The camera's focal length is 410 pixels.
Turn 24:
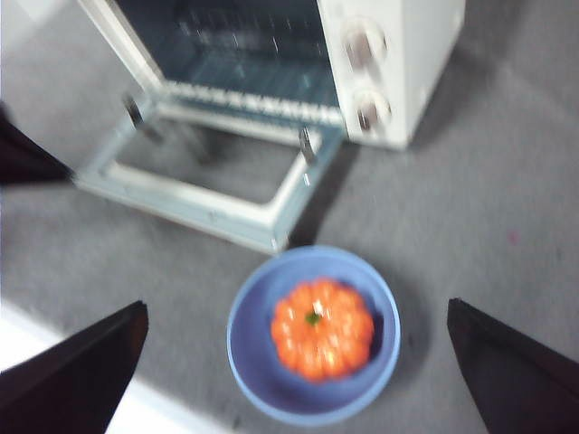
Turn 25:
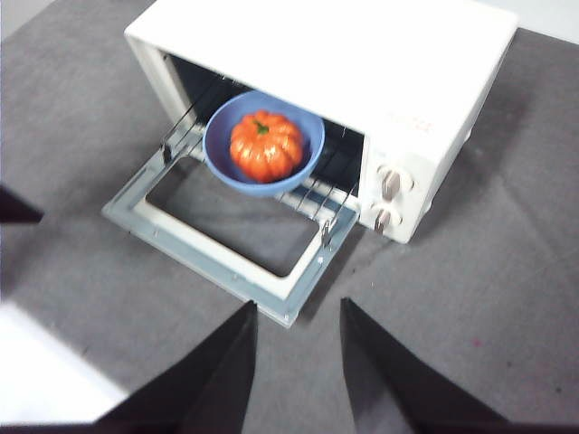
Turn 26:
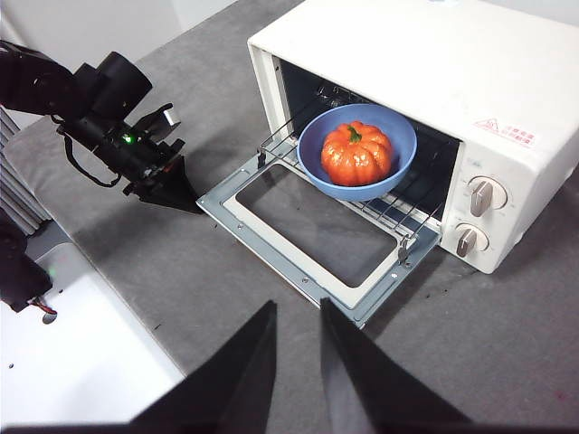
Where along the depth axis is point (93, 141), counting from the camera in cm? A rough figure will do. 50 centimetres
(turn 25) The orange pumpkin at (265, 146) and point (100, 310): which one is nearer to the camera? The orange pumpkin at (265, 146)
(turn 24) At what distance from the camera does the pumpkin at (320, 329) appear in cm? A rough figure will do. 31 centimetres
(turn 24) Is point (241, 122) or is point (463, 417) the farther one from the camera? Point (241, 122)
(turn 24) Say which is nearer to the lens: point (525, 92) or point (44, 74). Point (525, 92)
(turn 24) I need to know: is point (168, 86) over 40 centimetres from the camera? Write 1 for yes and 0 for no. 1
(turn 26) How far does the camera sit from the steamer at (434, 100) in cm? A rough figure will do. 39 centimetres
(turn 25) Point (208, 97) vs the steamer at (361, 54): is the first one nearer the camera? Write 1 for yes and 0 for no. 0
